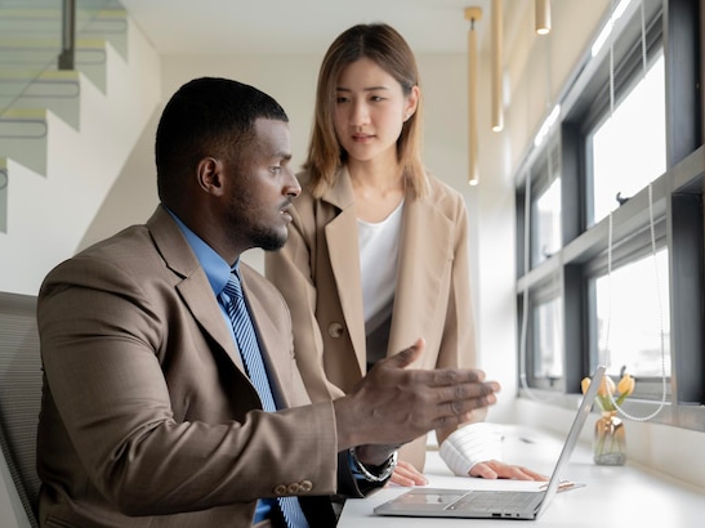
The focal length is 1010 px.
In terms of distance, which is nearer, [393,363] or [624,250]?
[393,363]

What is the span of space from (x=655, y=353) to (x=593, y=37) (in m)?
1.02

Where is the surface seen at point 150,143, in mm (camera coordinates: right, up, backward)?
(-1213, 723, -6046)

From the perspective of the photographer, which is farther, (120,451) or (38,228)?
(38,228)

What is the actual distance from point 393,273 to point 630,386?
0.73 m

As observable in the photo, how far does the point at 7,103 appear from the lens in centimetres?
331

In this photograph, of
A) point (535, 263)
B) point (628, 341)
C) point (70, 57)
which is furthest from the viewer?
point (535, 263)

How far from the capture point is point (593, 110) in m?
3.91

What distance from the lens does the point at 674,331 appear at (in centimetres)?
227

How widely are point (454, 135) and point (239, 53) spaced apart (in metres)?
1.38

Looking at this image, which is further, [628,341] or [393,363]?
[628,341]

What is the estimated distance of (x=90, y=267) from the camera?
117 centimetres

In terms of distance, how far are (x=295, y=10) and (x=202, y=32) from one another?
2.17ft

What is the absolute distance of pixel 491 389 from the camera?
103 centimetres

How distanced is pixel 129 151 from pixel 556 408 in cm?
246

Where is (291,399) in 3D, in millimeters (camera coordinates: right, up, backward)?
(-94, -211, -1562)

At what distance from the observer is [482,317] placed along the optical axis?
18.8ft

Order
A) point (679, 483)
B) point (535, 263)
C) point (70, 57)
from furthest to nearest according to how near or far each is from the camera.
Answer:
point (535, 263) → point (70, 57) → point (679, 483)

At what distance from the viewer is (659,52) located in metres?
2.81

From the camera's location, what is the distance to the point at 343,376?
6.30ft

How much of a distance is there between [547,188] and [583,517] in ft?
12.0

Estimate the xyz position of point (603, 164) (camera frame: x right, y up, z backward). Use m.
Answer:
(0.94, 0.37, -3.76)

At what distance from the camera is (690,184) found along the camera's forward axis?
2194mm
